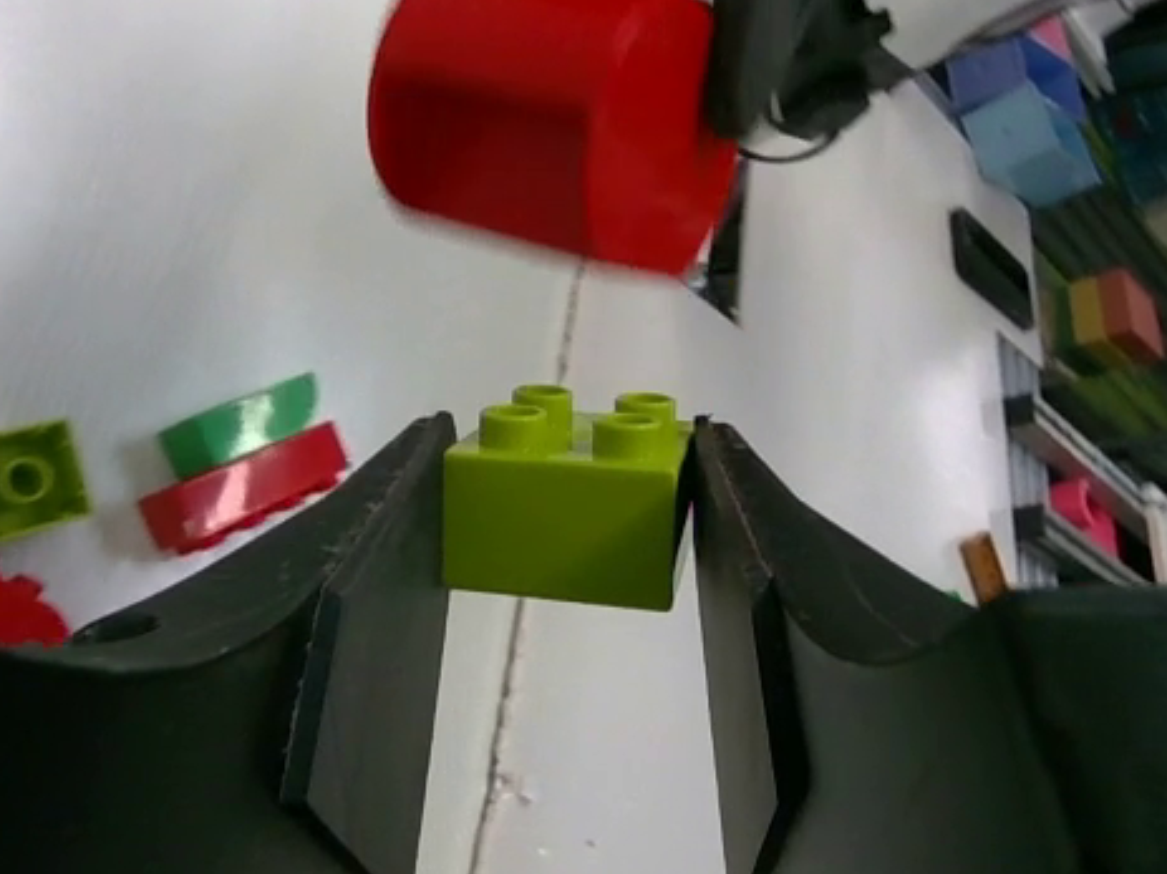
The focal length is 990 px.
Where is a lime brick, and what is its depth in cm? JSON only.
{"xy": [560, 494], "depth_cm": 12.7}
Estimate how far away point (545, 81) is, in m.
0.116
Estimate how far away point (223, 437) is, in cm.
33.0
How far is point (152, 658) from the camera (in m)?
0.063
